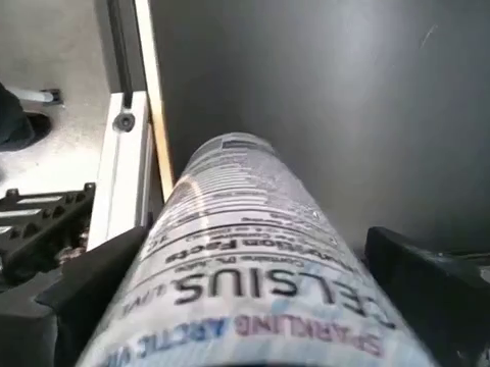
1. Work out how far left or right the can at (250,292) is from the claw. Use centimeters.
Left 0.7 centimeters
